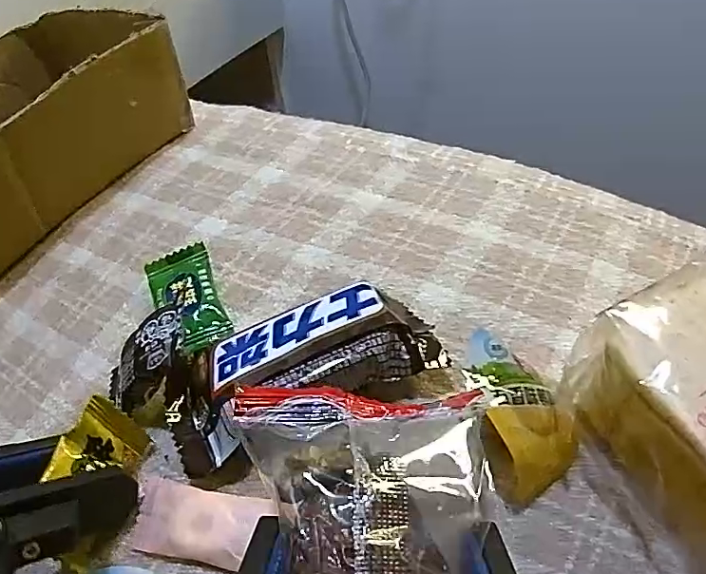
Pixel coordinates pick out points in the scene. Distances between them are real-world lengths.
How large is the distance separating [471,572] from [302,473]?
0.037 meters

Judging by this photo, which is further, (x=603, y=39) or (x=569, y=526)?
(x=603, y=39)

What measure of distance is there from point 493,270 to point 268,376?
9.2 centimetres

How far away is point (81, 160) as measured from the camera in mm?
246

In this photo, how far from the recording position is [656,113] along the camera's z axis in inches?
22.37

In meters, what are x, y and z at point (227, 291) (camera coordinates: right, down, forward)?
(-0.045, 0.001, 0.209)

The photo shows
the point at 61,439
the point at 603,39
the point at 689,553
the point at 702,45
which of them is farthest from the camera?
the point at 603,39

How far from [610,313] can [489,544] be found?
0.078 meters

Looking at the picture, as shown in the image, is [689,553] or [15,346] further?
[15,346]

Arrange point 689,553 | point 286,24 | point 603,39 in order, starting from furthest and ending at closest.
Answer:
point 286,24 → point 603,39 → point 689,553

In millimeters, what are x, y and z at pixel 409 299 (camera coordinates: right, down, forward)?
(19, 4, 197)

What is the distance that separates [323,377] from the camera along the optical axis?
0.516ft

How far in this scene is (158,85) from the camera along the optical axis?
10.45 inches

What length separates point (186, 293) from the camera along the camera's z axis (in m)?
0.201

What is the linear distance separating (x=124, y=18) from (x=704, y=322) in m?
0.307

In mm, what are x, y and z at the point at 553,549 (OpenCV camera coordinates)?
(52, 66, 134)

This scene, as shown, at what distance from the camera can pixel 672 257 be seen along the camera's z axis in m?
0.202

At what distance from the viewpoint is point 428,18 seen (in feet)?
2.112

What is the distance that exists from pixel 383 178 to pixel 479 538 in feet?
0.581

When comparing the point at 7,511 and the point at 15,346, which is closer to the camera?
the point at 7,511

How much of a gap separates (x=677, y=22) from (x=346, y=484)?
0.597m

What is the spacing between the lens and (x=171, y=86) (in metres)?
0.273

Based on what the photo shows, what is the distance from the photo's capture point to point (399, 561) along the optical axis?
9.1cm
